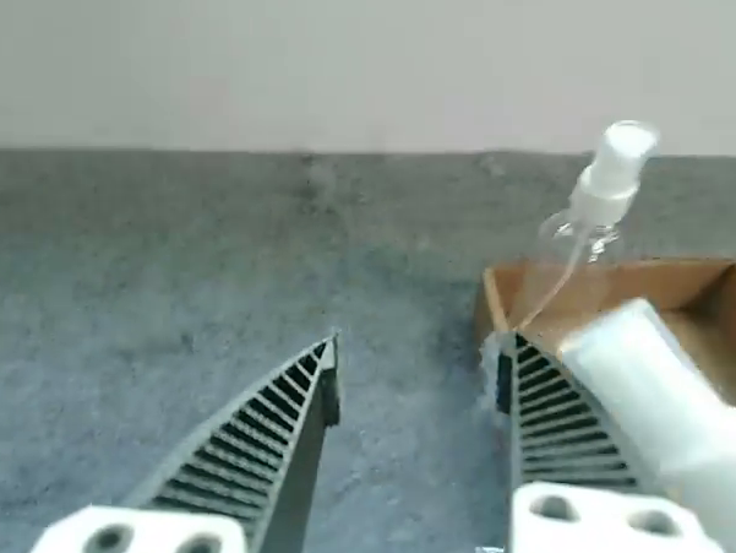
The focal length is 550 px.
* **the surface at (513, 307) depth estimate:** 30.0 centimeters
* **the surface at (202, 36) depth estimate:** 38.8 centimeters
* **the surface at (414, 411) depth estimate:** 28.9 centimeters
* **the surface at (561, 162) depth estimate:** 45.5 centimeters
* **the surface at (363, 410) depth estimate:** 28.7 centimeters
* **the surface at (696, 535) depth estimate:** 7.0 centimeters
